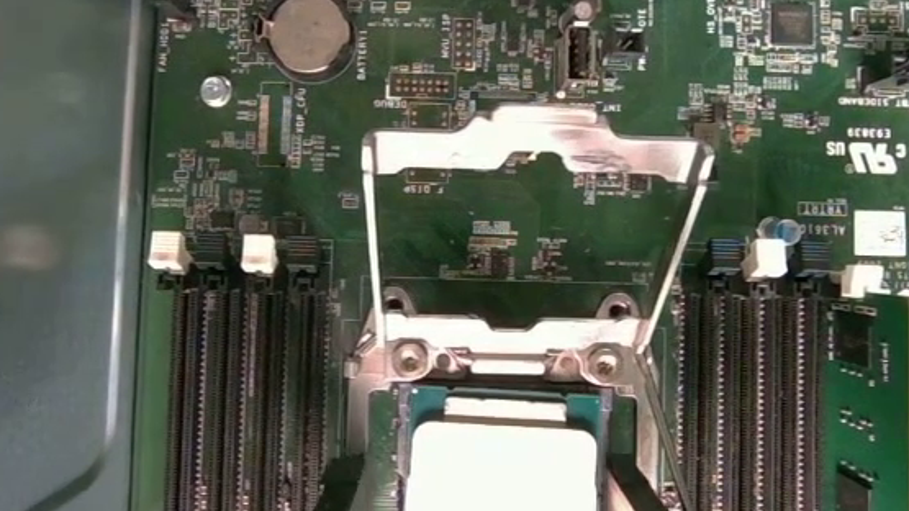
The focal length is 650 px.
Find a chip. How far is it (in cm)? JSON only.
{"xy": [501, 508], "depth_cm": 14.7}
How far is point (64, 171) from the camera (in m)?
0.13
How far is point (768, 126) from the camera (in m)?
0.16
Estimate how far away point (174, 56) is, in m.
0.16
